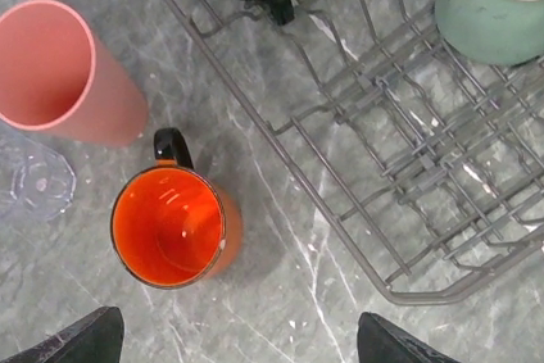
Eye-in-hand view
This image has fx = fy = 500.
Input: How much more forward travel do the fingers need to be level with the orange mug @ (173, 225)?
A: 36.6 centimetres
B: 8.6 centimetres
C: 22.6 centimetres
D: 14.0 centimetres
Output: C
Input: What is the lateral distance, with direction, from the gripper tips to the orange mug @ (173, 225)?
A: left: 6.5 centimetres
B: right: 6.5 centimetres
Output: A
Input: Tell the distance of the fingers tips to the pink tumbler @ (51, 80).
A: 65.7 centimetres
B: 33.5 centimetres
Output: B
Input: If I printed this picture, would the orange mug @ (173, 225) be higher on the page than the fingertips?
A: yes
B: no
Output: A
